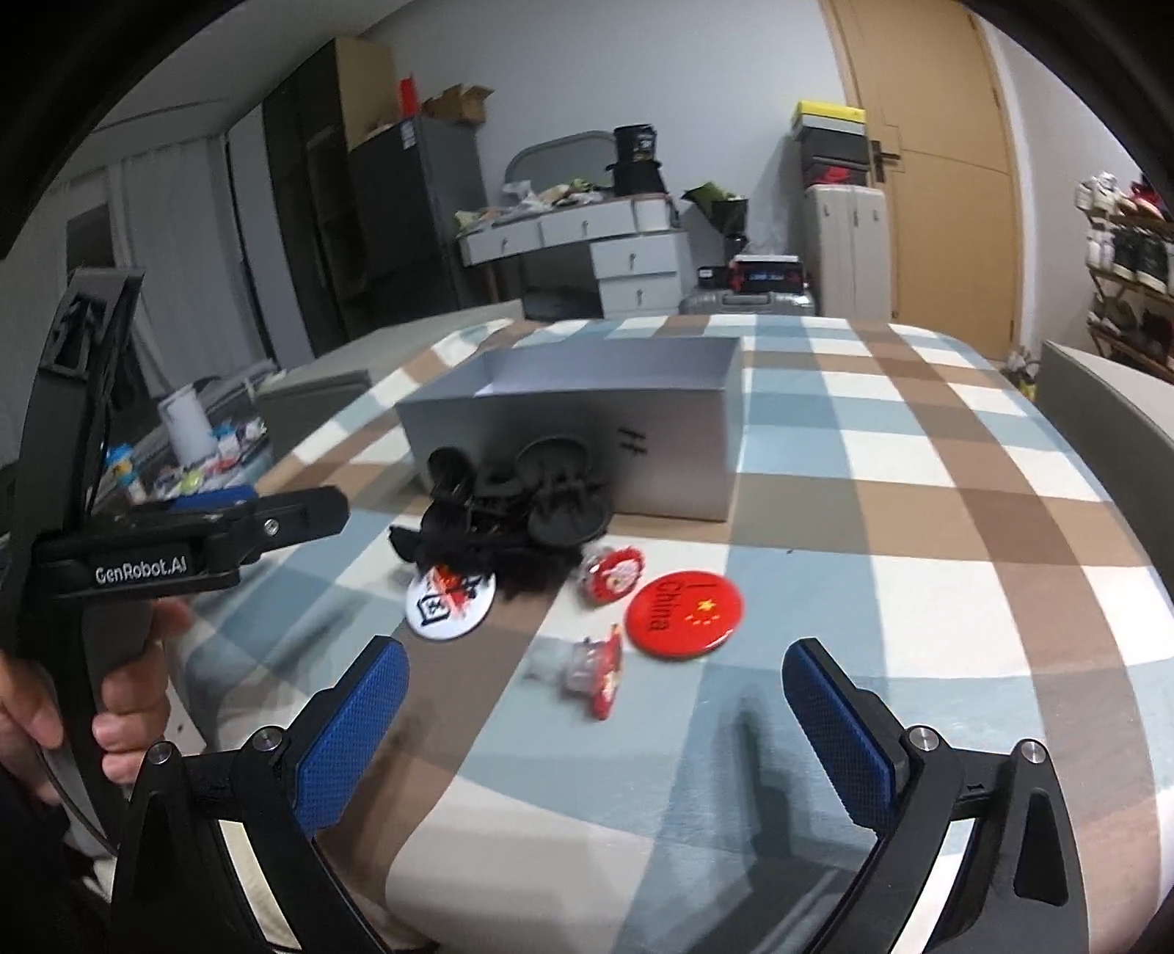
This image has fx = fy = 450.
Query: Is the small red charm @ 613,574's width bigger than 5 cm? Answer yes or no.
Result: no
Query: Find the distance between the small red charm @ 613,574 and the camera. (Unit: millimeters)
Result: 166 mm
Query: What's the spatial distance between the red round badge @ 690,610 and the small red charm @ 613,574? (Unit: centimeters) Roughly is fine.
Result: 3 cm
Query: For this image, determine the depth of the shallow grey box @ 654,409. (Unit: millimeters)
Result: 183 mm
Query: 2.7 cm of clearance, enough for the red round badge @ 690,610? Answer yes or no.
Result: no
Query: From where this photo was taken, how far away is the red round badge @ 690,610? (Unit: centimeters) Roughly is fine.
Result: 15 cm
